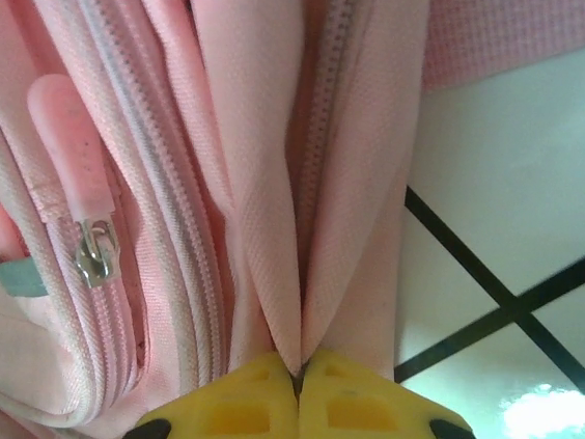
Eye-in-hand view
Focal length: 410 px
the point at (516, 363) farther than the point at (347, 431) by ... 26 mm
more distant of the point at (59, 268) / the point at (394, 147) ... The point at (59, 268)
the point at (301, 311) depth ... 87 mm
3D dist the point at (301, 311) to the point at (516, 363) ... 46 mm
the point at (407, 242) depth ... 92 mm
est. distance the point at (407, 242) to the point at (347, 431) ... 45 mm
camera range to the point at (572, 311) ... 76 mm
